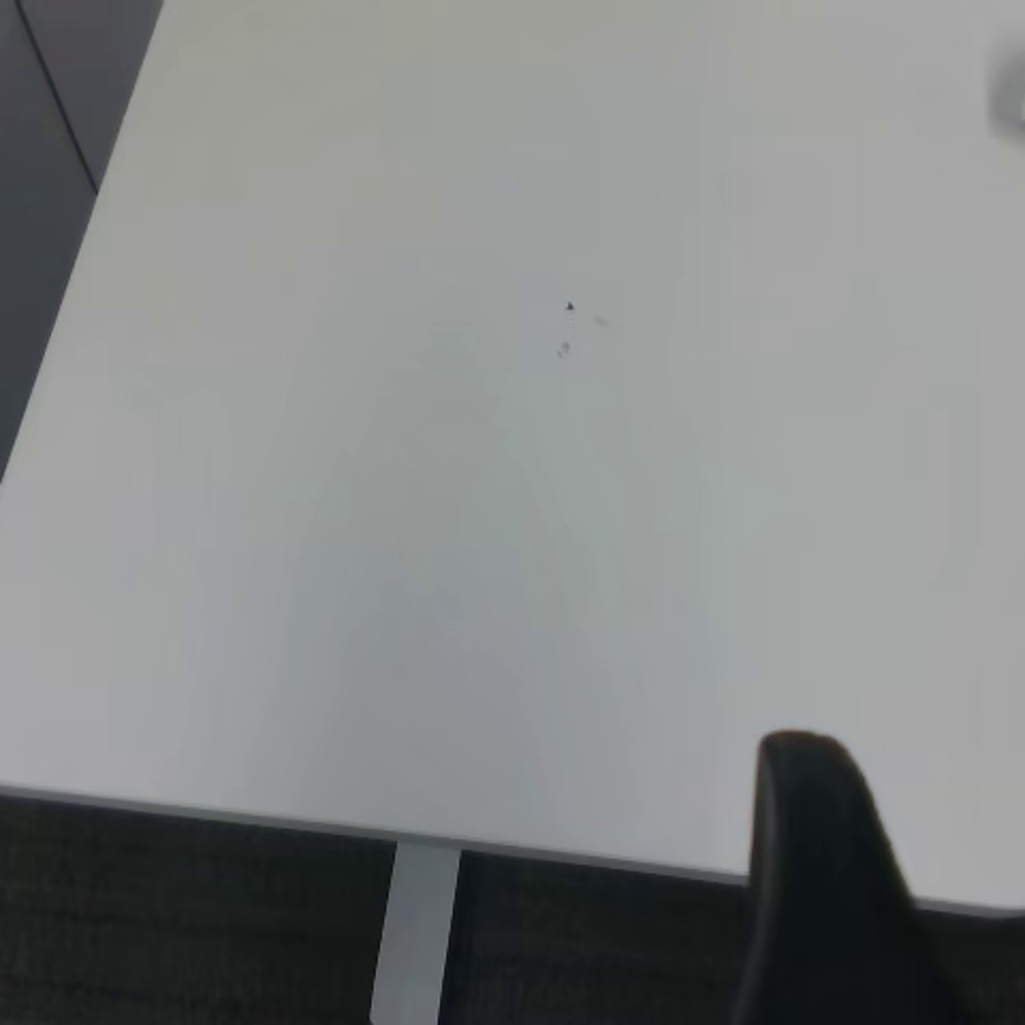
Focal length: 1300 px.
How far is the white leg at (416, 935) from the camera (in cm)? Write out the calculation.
True size ≈ 5.7 cm
Endpoints: (383, 931), (449, 940)
Size in the image = sqrt((449 - 383)^2 + (940 - 931)^2) = 67 px
Distance from the camera = focal length * true size / size in the image = 1300 * 5.7 / 67 = 110.6 cm
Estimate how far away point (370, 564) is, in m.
0.522
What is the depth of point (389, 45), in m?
0.649
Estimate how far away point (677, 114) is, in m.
0.624
